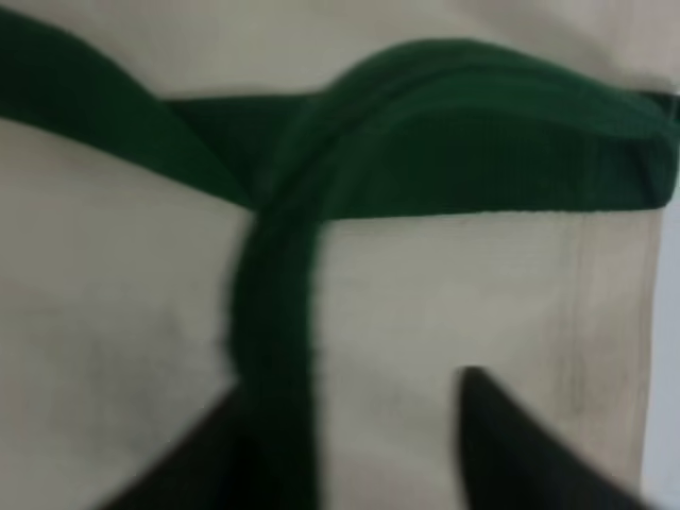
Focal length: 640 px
Comparing the surface at <75, 338> with the surface at <622, 438>, the nearer to the camera is the surface at <75, 338>.
Relative to the camera, the surface at <251, 40> sits at a depth of 225 millimeters.
In the real scene, the surface at <35, 463> and the surface at <475, 21> are separated by 231 millimeters, point to point.
The distance from the surface at <12, 483> to the surface at <251, 40> is 182 millimeters.
